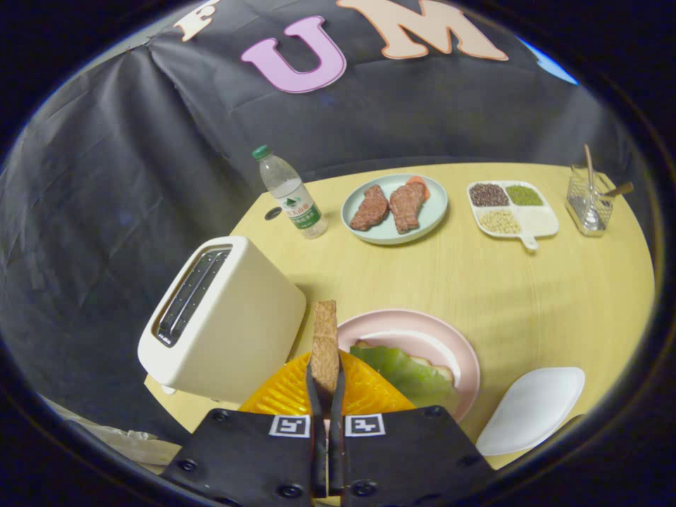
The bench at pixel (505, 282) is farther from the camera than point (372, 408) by 17.7 centimeters.
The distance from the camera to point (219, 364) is 19.4 centimeters.
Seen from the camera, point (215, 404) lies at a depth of 25.0 centimeters.
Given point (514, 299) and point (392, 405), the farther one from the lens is point (514, 299).
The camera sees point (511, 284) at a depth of 24.5 centimeters.
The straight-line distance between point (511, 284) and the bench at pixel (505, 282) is 1.0 centimeters.
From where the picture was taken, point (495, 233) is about 29.6 centimeters away.
